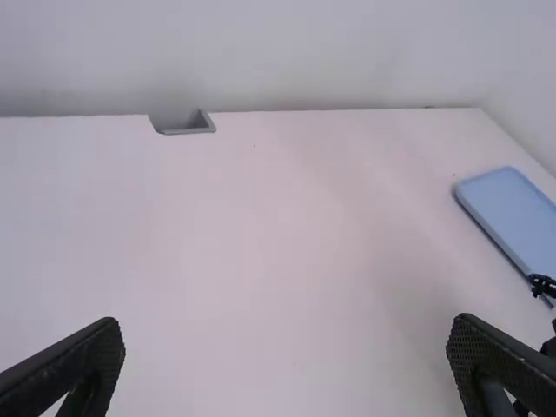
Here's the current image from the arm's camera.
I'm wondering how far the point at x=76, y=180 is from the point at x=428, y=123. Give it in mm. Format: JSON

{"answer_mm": 594}

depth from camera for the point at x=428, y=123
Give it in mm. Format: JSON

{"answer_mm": 642}

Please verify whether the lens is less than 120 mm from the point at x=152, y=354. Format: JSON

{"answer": false}

